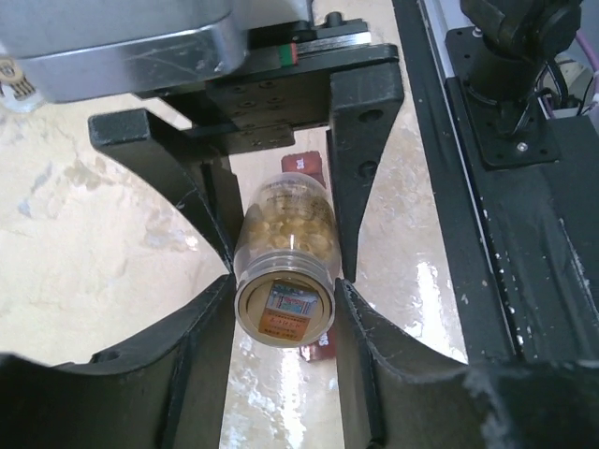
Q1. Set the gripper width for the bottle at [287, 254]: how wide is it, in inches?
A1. roughly 1.9in

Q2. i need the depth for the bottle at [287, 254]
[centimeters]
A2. roughly 14.3cm

